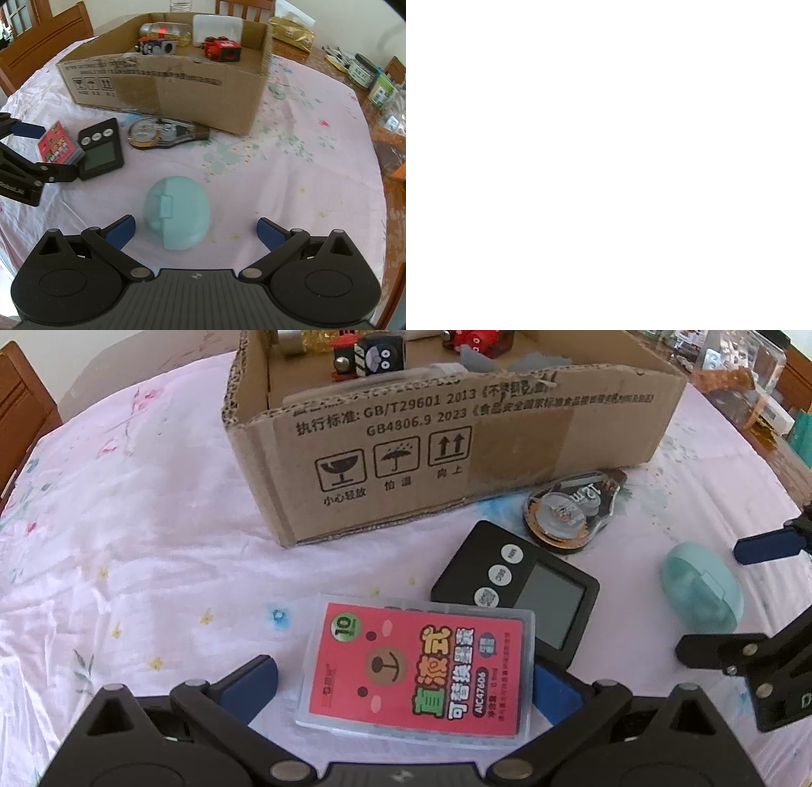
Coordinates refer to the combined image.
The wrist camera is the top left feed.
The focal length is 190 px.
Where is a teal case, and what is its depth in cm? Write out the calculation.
Pixel: (176, 212)
Edges: (156, 182), (201, 240)
Size in pixels = sqrt((201 - 156)^2 + (240 - 182)^2) = 73 px
True size ≈ 5.6 cm
Distance from the camera = focal length * true size / size in pixels = 190 * 5.6 / 73 = 14.6 cm
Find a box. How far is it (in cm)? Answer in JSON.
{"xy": [190, 96], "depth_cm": 16.4}
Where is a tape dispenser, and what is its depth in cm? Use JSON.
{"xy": [165, 133], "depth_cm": 18.3}
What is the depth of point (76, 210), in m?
0.150
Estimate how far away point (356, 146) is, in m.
0.200
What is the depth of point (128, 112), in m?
0.210
